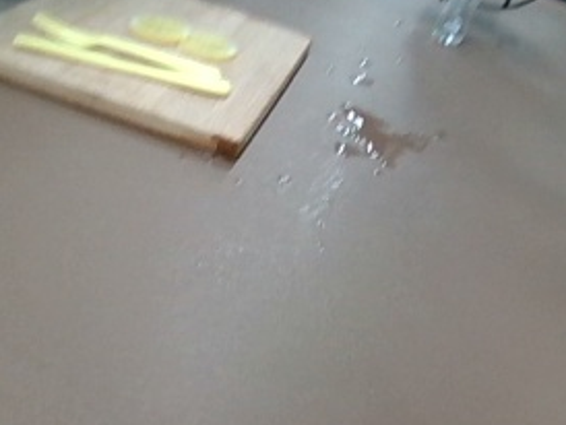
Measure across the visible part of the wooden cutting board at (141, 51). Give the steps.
Physical size ~ 24.2 cm
Edge pixels: (13, 7), (276, 99)
Size in pixels = sqrt((276 - 13)**2 + (99 - 7)**2) = 279 px
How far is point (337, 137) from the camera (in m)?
0.72
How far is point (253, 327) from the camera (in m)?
0.46
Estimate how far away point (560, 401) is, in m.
0.49
